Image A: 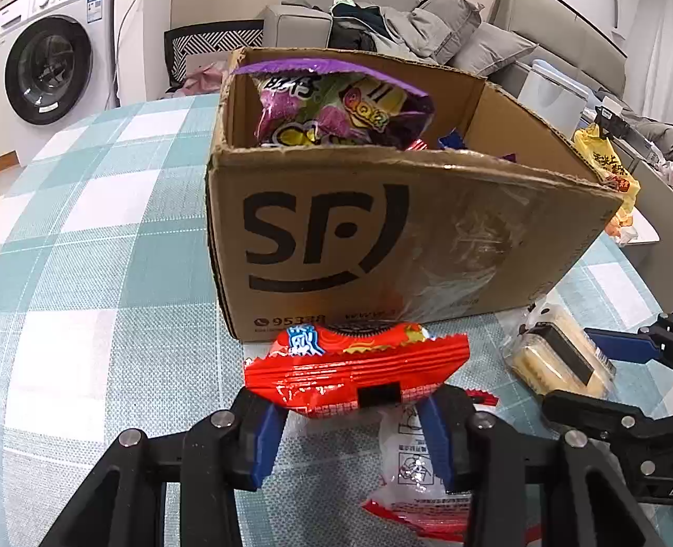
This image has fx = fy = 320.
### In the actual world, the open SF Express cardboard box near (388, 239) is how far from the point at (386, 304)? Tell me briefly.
Somewhere around 5.0 centimeters.

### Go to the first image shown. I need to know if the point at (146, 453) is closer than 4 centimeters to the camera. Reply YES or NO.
NO

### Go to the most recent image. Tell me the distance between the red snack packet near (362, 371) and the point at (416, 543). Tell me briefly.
Straight line: 11.3 centimeters.

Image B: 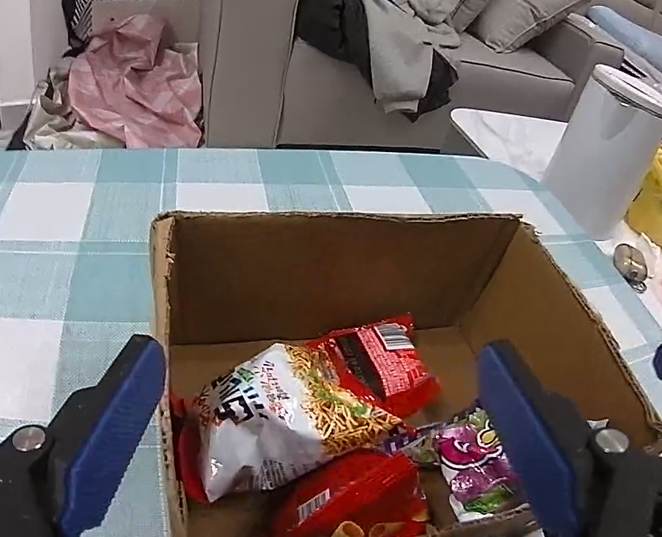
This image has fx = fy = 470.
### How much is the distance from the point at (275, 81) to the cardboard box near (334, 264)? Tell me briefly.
Around 113.1 centimeters, point to point.

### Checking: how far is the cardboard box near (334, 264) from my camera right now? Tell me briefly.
I'd say 28.6 centimeters.

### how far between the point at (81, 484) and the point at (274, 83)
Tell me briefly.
About 134.0 centimeters, straight-line.

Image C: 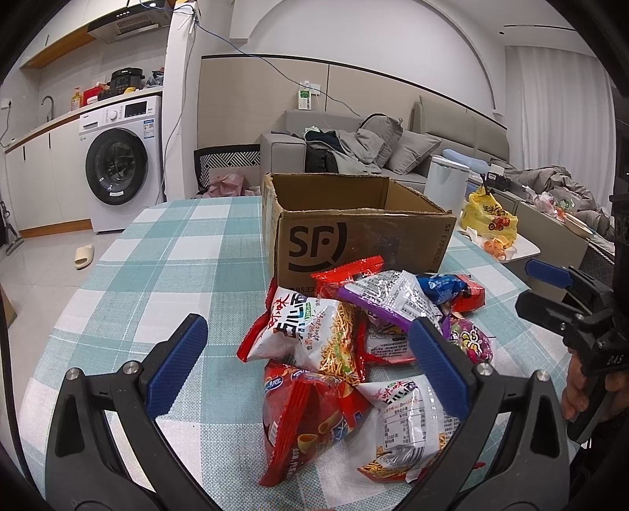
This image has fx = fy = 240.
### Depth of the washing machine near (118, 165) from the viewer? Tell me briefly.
Somewhere near 129.0 centimeters.

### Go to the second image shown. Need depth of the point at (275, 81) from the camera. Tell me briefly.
Its depth is about 127.1 centimeters.

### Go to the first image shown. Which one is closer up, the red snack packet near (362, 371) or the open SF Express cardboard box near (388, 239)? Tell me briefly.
That's the red snack packet.

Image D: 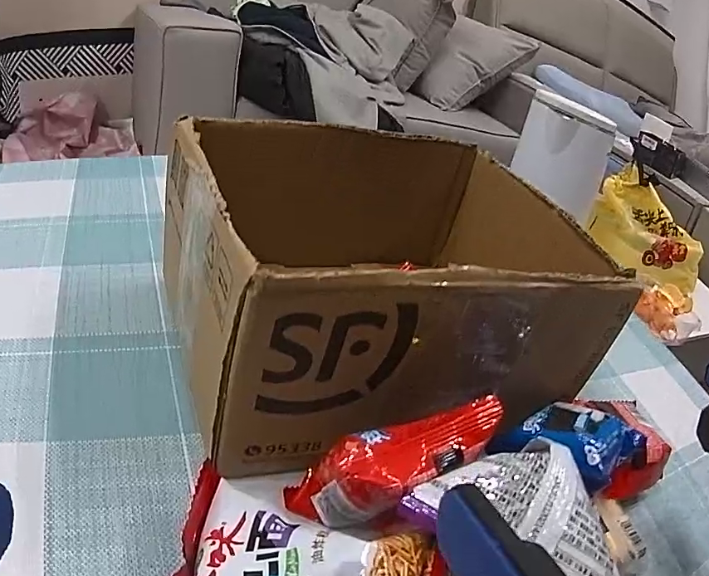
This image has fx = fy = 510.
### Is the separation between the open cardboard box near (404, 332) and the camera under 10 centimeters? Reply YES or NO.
NO

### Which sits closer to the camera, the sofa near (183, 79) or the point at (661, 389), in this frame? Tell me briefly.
Pretty sure it's the point at (661, 389).

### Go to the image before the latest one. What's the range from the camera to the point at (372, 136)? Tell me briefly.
Around 185.4 centimeters.

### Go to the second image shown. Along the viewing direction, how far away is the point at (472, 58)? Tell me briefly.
Somewhere near 153.7 centimeters.

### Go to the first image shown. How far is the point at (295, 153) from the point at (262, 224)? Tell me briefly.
That's roughly 3.0 centimeters.

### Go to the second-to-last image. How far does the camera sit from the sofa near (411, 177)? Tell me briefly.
It's about 191.8 centimeters away.

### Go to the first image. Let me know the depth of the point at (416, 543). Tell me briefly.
That's 11.4 centimeters.

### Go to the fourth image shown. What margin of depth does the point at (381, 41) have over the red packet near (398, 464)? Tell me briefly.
Looks like 160.3 centimeters.

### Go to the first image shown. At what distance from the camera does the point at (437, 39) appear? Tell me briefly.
That's 138.6 centimeters.

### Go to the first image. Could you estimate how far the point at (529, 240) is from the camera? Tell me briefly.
It's roughly 14.8 centimeters from the lens.

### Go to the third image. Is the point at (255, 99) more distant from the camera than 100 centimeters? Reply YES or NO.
YES

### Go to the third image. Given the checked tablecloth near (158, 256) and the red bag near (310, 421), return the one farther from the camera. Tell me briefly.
the checked tablecloth

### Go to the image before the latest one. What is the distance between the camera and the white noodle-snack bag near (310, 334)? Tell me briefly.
Roughly 18.1 centimeters.

